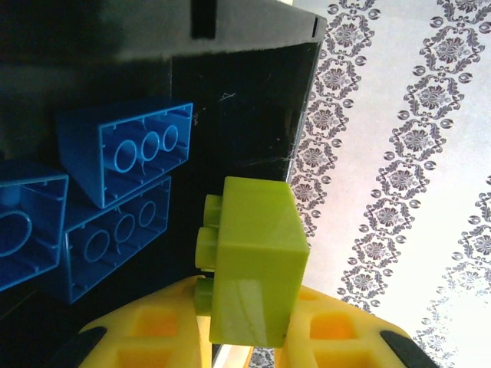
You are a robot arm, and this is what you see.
- Let's figure out how wide the green brick near (253, 261) is.
- My estimate is 3 centimetres.
- i need the depth for the green brick near (253, 261)
- Around 6 centimetres.
- If you measured the green brick near (253, 261) with a tape, what would you get along its longest side?
- Roughly 4 centimetres at its longest.
